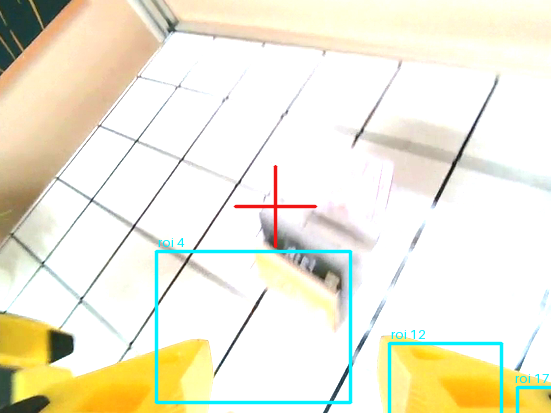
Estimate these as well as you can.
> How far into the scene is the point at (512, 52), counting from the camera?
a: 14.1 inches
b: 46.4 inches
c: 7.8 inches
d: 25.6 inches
a
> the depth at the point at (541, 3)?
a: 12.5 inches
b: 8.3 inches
a
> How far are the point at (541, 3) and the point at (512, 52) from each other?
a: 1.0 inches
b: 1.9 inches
b
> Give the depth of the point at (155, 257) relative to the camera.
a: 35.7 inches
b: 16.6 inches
b
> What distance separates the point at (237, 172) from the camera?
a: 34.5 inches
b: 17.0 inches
b
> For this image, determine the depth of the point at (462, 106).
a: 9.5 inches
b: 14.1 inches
b
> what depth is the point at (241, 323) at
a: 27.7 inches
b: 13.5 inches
b
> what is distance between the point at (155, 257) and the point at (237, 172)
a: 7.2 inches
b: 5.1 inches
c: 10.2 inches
b
